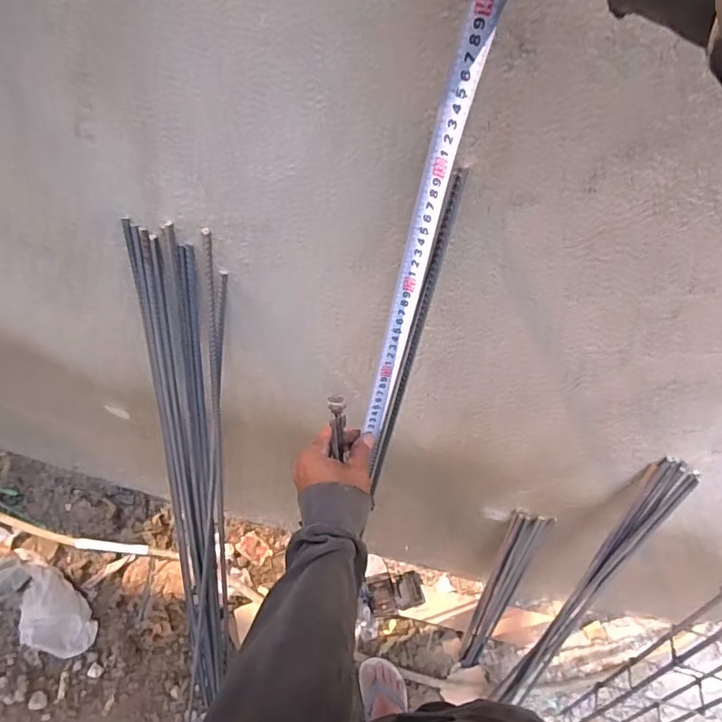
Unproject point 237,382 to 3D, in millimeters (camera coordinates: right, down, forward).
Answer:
(-200, 40, 880)

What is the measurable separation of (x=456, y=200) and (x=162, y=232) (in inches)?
13.88

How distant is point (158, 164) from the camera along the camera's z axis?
579mm

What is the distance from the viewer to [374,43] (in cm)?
42.9

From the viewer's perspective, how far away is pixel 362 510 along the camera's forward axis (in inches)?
20.15

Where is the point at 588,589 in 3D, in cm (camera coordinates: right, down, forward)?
(42.3, 42.5, 90.5)

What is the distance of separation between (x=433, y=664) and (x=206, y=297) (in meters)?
1.14

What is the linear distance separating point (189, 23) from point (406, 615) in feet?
4.40

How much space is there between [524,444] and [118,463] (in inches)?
43.63

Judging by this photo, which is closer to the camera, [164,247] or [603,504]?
[164,247]

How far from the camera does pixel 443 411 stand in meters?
0.78

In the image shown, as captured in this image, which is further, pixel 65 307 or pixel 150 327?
pixel 65 307

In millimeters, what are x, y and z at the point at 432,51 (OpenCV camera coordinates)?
(55, -225, 417)

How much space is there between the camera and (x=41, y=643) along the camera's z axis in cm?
129.9

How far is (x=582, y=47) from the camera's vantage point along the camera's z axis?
1.266 feet

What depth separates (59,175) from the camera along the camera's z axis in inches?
25.23

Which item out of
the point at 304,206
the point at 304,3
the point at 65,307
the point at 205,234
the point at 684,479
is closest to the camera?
the point at 304,3

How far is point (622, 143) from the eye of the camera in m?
0.42

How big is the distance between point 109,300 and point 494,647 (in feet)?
4.02

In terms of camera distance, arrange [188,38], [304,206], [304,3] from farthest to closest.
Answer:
[304,206]
[188,38]
[304,3]

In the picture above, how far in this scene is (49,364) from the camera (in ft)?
3.48

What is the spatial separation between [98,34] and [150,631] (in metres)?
1.31
